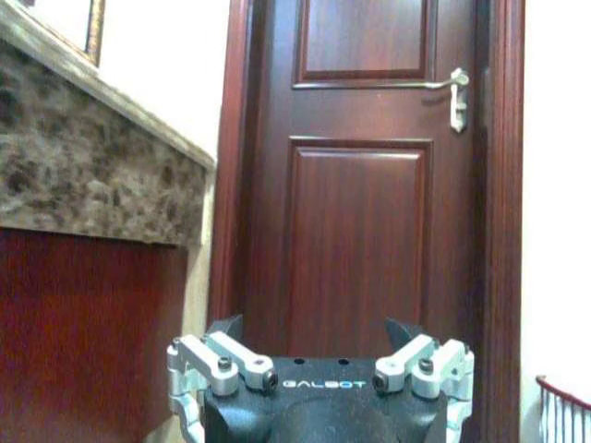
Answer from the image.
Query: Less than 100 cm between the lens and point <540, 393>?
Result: yes
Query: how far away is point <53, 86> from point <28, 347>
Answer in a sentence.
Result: The direct distance between point <28, 347> and point <53, 86> works out to 30.0 cm.
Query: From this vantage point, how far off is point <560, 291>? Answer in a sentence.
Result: Point <560, 291> sits 71.4 cm from the camera.
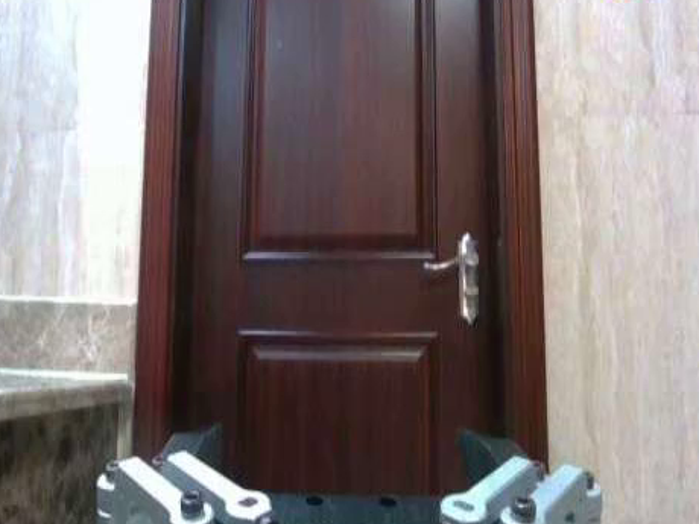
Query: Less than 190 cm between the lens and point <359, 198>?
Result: yes
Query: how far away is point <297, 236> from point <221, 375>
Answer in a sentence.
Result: The direct distance between point <221, 375> and point <297, 236> works out to 29.4 cm.
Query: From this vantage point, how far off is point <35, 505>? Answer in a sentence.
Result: Point <35, 505> sits 70.6 cm from the camera.
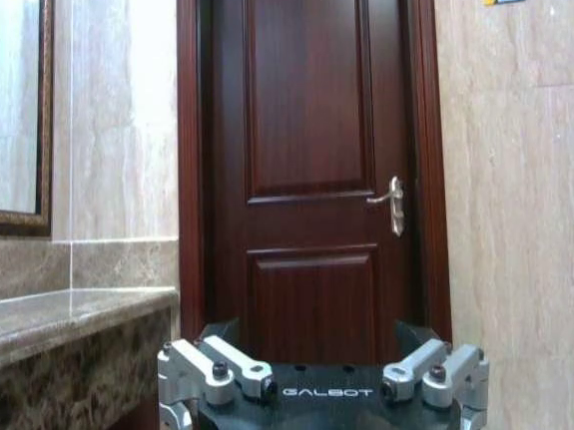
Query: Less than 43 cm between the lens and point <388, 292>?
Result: no
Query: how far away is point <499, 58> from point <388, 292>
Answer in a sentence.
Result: The direct distance between point <388, 292> and point <499, 58> works out to 64.7 cm.
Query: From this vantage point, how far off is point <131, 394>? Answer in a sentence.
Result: Point <131, 394> sits 80.8 cm from the camera.
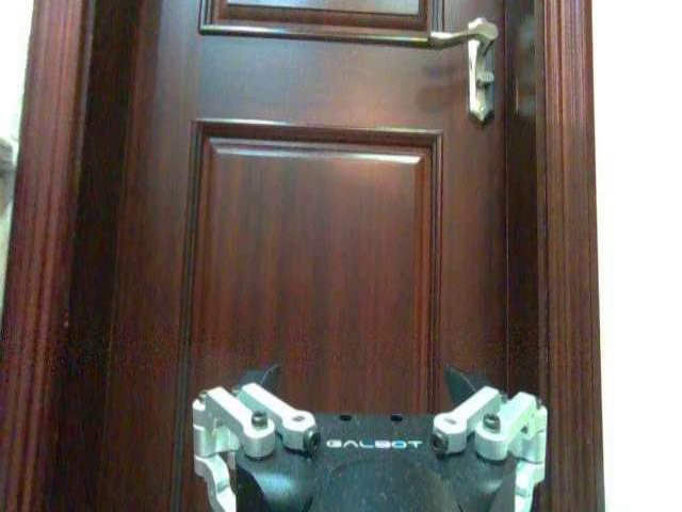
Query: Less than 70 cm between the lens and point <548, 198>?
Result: yes
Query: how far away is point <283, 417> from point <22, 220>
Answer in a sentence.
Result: The direct distance between point <22, 220> and point <283, 417> works out to 54.5 cm.
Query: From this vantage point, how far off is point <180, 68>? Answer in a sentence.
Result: Point <180, 68> sits 61.2 cm from the camera.
